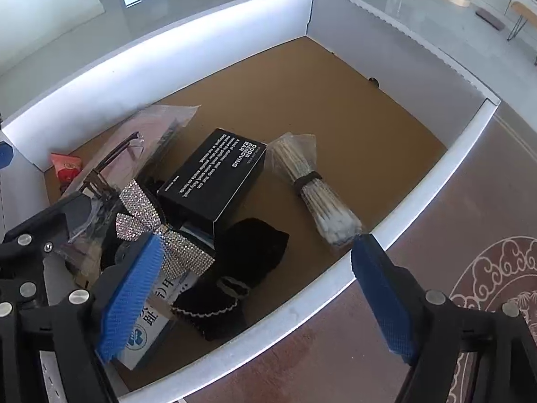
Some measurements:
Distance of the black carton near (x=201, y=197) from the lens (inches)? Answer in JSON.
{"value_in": 9.5}
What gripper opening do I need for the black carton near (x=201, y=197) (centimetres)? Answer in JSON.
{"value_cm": 6.3}
